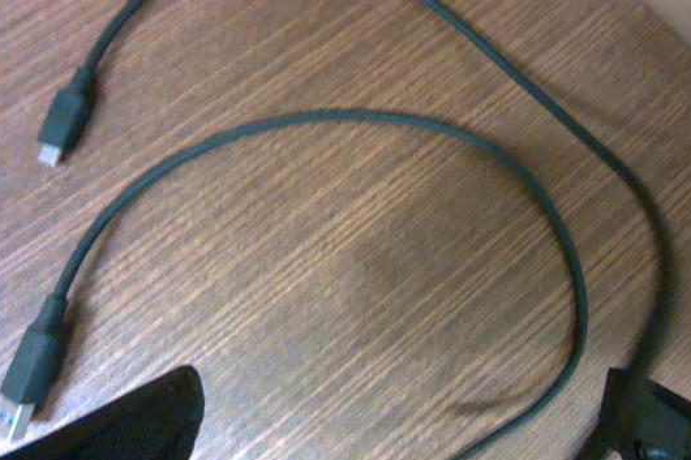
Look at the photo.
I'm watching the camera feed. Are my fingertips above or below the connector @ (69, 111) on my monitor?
below

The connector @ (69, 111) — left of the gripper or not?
yep

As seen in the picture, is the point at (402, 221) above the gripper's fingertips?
yep

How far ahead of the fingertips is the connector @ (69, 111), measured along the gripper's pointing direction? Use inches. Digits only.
3.8

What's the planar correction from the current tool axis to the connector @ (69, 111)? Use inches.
left: 5.3; up: 1.8

